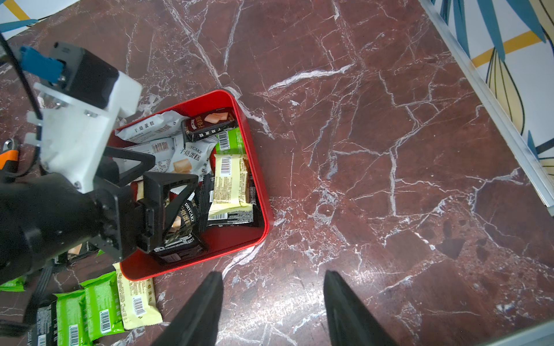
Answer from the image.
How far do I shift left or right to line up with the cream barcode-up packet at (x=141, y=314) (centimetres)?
18.3cm to the left
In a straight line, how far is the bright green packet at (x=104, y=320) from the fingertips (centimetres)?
33.0cm
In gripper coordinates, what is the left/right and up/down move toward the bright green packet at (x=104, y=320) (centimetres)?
23.7cm to the left, 21.1cm down
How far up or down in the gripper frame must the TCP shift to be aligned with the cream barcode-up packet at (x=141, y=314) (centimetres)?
20.1cm down
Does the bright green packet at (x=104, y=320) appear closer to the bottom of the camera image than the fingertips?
yes
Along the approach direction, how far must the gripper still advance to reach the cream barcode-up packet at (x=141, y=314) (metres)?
0.094m
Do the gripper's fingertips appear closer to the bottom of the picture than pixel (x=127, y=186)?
yes
